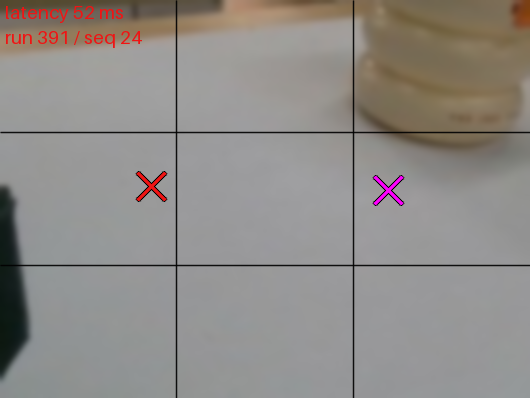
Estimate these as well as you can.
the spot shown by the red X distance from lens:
30 cm.
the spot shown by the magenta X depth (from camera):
32 cm.
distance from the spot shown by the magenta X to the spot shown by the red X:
12 cm.
